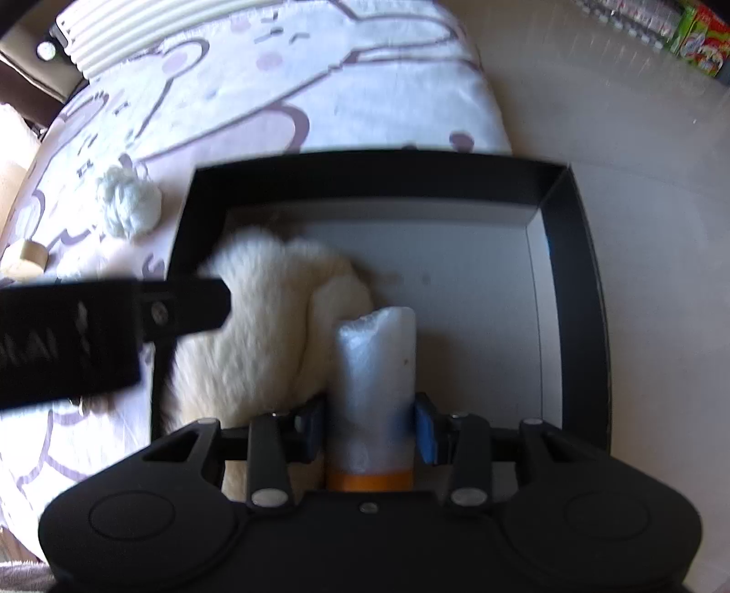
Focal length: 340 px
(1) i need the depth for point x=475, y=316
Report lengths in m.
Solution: 0.190 meters
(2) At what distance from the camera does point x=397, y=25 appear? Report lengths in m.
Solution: 0.277 meters
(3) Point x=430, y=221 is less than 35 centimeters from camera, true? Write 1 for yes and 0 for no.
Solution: 1
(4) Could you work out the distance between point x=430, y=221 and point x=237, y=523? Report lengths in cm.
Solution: 19.2 centimeters
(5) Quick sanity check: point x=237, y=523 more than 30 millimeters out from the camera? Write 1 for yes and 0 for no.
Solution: 1
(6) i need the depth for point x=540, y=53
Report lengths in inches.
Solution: 19.6 inches
